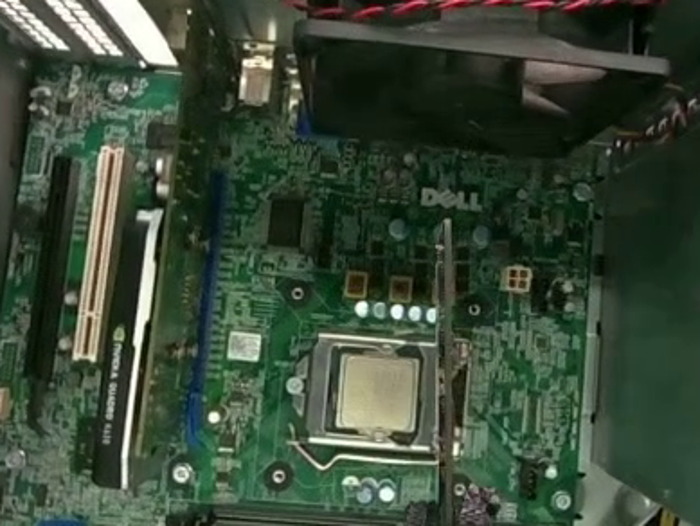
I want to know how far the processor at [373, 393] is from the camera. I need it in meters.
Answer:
0.293 meters
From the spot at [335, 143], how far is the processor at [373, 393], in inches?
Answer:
4.2 inches
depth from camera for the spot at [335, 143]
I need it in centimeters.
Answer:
30.8 centimeters
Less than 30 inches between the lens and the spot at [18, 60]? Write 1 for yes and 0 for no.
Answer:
1
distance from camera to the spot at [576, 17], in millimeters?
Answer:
165 millimeters
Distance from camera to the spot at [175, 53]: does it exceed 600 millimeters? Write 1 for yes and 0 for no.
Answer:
0
